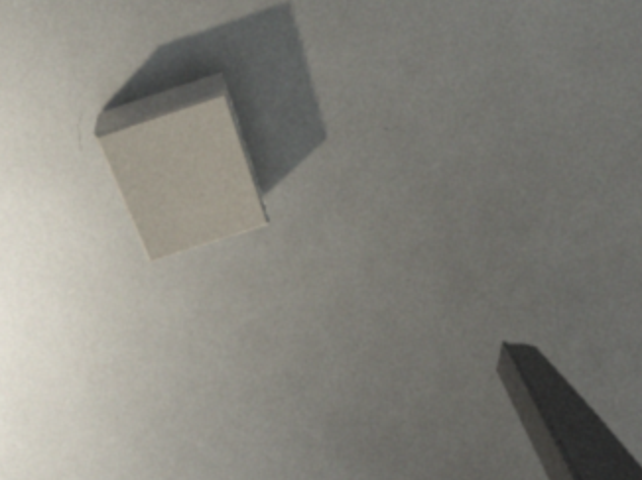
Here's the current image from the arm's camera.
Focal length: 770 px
Prompt: Could you estimate how far the surface at x=296, y=307 is from the camera? Report lengths in meters. Round it. Tell me briefly.
Response: Depth: 0.29 metres.

Prompt: How far off is the block located at x=182, y=168 from the surface at x=296, y=307? Report lengths in meters. Round it. Tell me briefly.
Response: Roughly 0.08 metres.

Prompt: how far away is the surface at x=394, y=168 from the surface at x=335, y=217
Report lengths in meters. Round it. Tell me briefly.
Response: Around 0.03 metres, point to point.

Prompt: What depth would a depth sensor at the camera report for the block located at x=182, y=168? Report lengths in meters. Round it. Answer in a sentence.
Response: It's roughly 0.23 metres from the lens.

Prompt: Where along the depth axis is the surface at x=223, y=463, counting from the camera? Report lengths in meters. Round it. Answer in a sentence.
Response: I'd estimate 0.32 metres.

